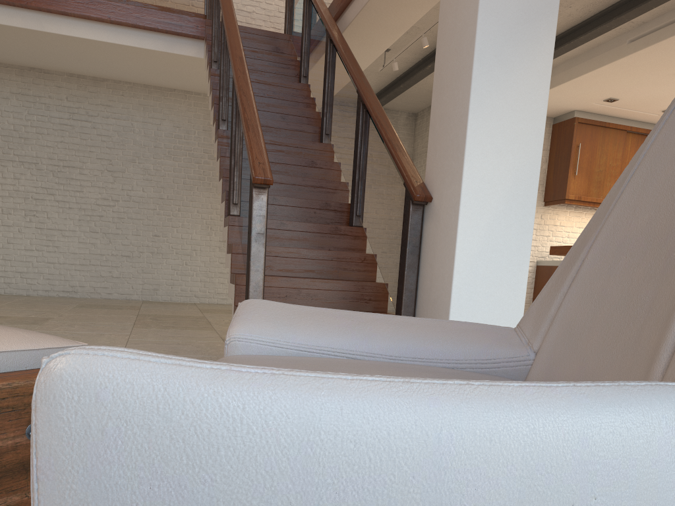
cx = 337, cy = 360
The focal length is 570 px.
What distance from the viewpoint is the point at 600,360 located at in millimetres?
915

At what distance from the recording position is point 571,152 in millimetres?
7377

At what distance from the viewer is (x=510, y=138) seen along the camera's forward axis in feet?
9.57

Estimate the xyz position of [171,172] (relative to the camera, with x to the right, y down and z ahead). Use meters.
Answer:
(-2.29, -2.58, 7.89)

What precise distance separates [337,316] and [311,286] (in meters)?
2.33

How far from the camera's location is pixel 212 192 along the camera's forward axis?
8.09 meters

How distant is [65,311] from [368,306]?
3703 mm

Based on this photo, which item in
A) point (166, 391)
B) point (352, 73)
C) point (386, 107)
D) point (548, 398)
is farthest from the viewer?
point (386, 107)

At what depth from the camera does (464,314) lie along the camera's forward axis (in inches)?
118

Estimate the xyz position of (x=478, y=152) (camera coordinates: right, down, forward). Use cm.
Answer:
(70, -104, 288)

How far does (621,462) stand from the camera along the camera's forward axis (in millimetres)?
503

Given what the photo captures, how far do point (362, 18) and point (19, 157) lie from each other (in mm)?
4812

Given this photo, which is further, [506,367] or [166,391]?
[506,367]

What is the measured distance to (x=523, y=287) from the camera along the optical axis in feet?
10.1

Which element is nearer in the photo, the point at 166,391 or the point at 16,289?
the point at 166,391

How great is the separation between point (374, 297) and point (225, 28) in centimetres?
242

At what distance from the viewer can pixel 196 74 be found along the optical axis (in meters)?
7.06

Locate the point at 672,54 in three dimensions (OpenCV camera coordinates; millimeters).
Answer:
(3151, -2881, 5414)

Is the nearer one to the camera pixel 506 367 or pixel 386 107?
pixel 506 367

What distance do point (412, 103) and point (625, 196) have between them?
8.02m

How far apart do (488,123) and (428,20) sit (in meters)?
3.41

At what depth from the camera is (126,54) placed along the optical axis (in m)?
6.52

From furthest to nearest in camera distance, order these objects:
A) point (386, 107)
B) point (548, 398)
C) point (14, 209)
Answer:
point (386, 107) → point (14, 209) → point (548, 398)
